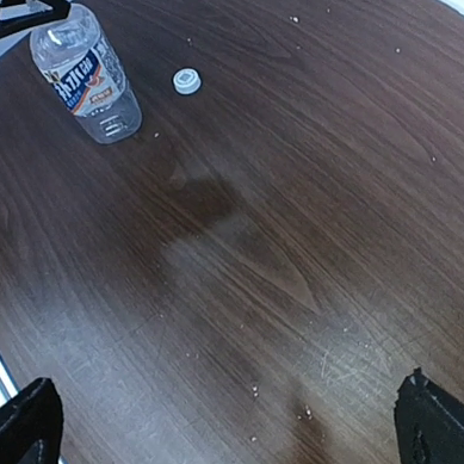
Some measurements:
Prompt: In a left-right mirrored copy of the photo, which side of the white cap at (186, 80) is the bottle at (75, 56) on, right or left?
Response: right

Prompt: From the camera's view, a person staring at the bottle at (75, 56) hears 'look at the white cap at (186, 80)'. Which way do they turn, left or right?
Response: right

